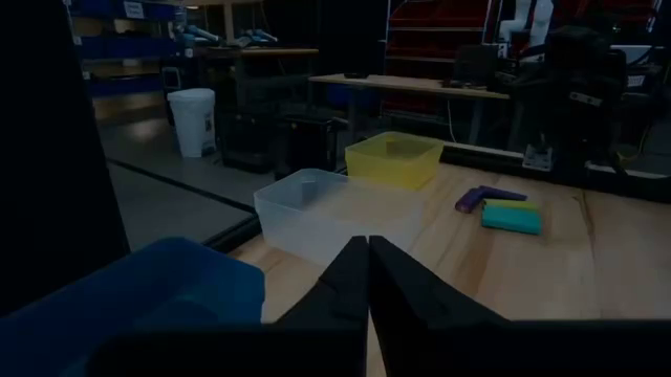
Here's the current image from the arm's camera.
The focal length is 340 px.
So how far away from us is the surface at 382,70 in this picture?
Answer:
about 383 cm
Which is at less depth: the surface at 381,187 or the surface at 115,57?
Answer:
the surface at 381,187
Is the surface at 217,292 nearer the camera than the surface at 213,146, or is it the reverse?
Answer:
the surface at 217,292
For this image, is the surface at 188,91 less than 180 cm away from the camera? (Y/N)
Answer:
N
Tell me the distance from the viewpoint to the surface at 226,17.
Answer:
about 436 cm
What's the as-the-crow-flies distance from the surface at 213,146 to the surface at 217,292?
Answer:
about 343 cm
